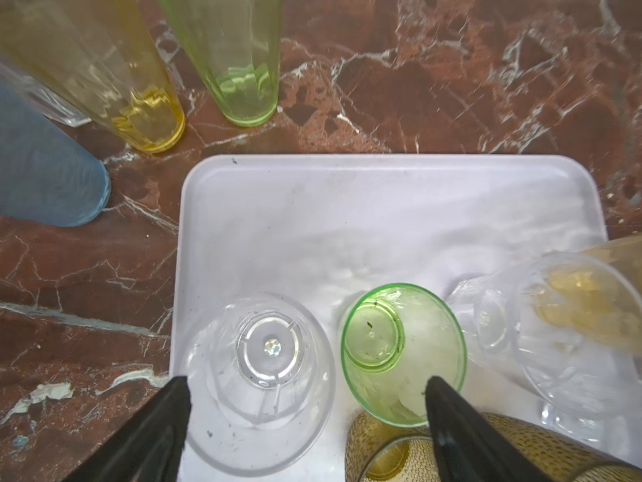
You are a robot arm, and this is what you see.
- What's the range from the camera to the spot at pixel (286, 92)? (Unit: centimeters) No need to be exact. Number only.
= 27
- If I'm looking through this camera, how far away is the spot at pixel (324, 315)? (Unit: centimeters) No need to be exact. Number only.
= 23
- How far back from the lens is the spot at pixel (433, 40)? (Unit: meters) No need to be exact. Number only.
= 0.30
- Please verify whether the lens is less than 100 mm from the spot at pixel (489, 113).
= Nope.
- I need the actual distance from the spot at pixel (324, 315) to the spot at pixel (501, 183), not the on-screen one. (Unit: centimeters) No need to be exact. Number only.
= 21
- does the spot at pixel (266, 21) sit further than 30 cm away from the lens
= Nope.
